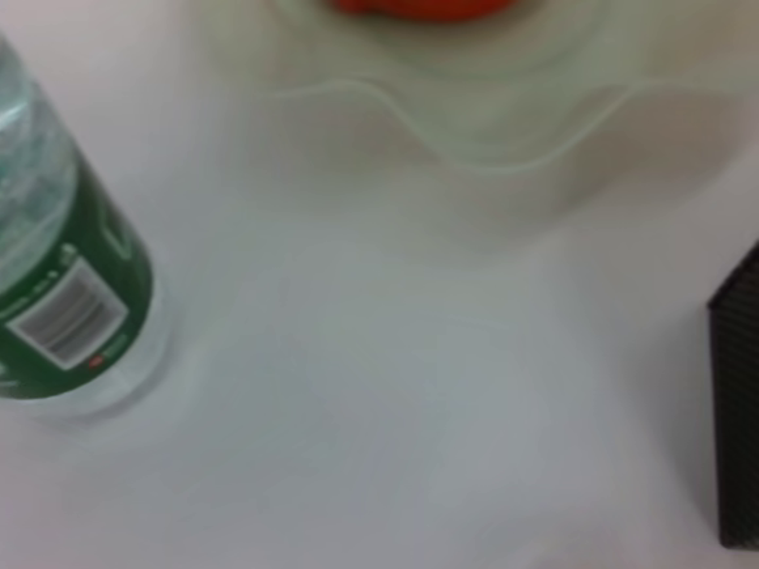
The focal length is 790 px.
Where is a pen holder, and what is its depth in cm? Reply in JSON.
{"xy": [740, 394], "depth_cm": 20.1}
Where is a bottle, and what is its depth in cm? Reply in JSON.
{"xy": [13, 262], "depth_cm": 15.7}
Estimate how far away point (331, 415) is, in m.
0.23
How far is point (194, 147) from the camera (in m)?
0.26
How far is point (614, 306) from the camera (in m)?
0.23
